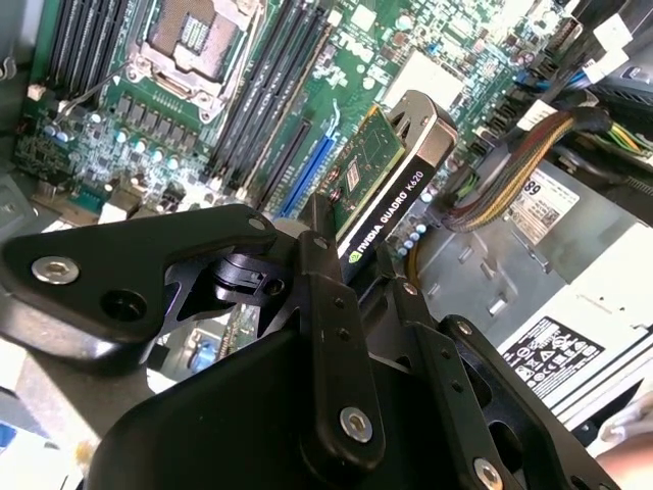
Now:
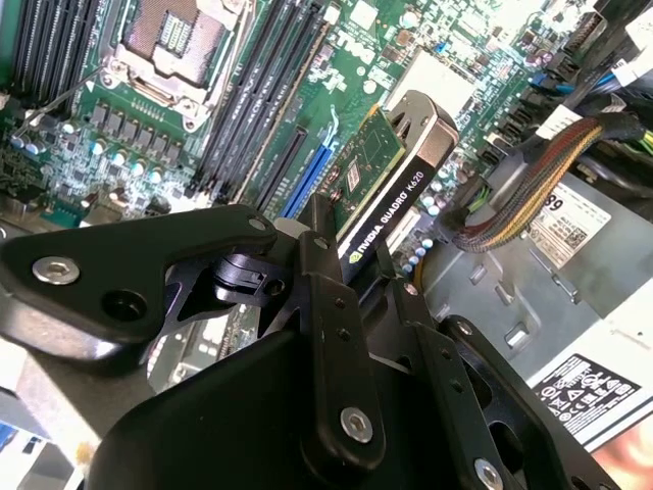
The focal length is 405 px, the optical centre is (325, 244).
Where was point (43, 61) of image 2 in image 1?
[76, 58]
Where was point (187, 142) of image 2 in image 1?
[202, 132]
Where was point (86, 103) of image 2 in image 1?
[112, 95]
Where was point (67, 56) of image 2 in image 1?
[97, 53]
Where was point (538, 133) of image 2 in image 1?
[519, 125]
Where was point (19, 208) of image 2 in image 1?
[50, 191]
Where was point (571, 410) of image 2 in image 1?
[544, 371]
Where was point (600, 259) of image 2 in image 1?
[569, 235]
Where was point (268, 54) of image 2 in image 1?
[277, 52]
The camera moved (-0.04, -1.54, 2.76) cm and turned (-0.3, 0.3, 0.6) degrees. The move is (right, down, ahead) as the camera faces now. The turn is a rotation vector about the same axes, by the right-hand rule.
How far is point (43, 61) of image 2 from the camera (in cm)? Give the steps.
Match in image 1: (76, 58)
Lens distortion: small
Corrected for the turn = (76, 58) rotated by (0.3, -0.3, -0.6) degrees = (71, 57)
Disparity in x = 71 - 43 = 28 px
Pixels from centre = 71 - 325 = -254 px
Depth = (focal length * move right - pixels from centre * move ahead) / disparity = (405 * (-0.04) - (-254) * 2.76) / 28 = (-16.2 - (-701.04)) / 28 = 684.84 / 28 = 24.5 cm
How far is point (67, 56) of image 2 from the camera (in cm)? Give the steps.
Match in image 1: (97, 53)
Lens distortion: small
Corrected for the turn = (97, 53) rotated by (0.3, -0.3, -0.6) degrees = (92, 52)
Disparity in x = 92 - 67 = 25 px
Pixels from centre = 92 - 325 = -233 px
Depth = (focal length * move right - pixels from centre * move ahead) / disparity = (405 * (-0.04) - (-233) * 2.76) / 25 = (-16.2 - (-643.08)) / 25 = 626.88 / 25 = 25.1 cm
